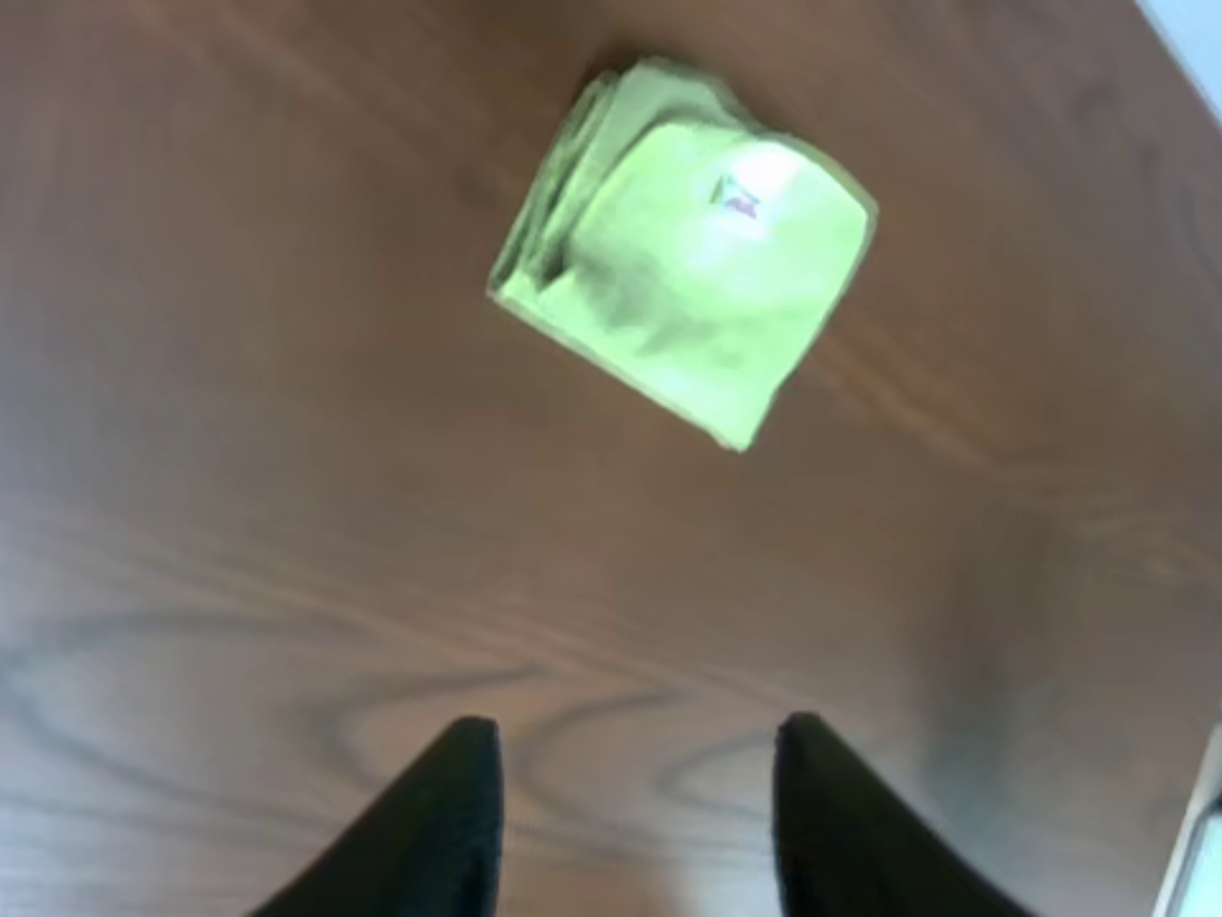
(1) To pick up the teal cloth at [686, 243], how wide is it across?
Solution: I'd say 142 mm.
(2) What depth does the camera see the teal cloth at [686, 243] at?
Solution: It's about 342 mm away.
